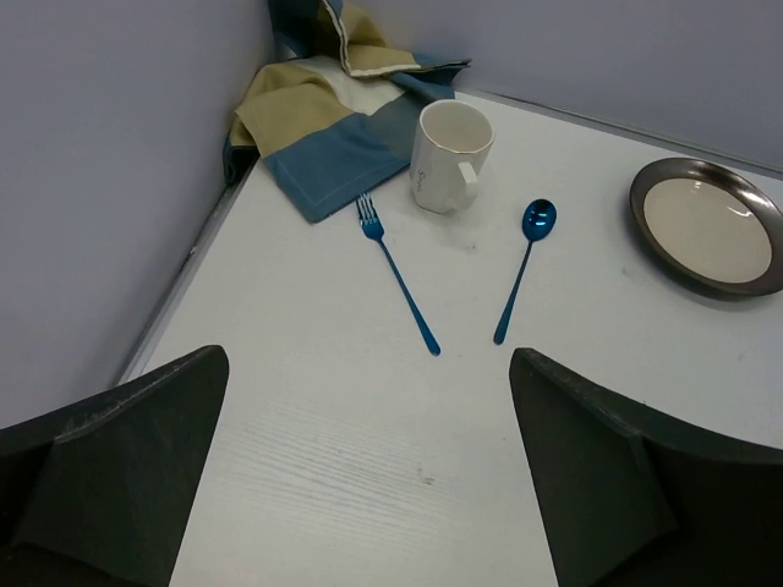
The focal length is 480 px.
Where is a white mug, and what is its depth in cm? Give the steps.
Pixel: (455, 135)
Edges: (432, 211), (464, 103)
Size in the image = √((464 - 432)² + (211 - 103)²) = 113 px
Physical size ≈ 12.4 cm
Distance from the camera = focal length × physical size / size in the image = 480 × 12.4 / 113 = 52.7 cm
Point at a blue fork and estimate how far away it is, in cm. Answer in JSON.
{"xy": [368, 217], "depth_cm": 56.2}
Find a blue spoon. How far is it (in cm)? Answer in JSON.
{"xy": [540, 217], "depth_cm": 57.6}
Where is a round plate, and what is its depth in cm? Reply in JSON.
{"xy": [702, 217], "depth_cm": 63.8}
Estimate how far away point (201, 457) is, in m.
0.128
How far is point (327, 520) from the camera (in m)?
0.403
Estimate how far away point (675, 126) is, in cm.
72.0
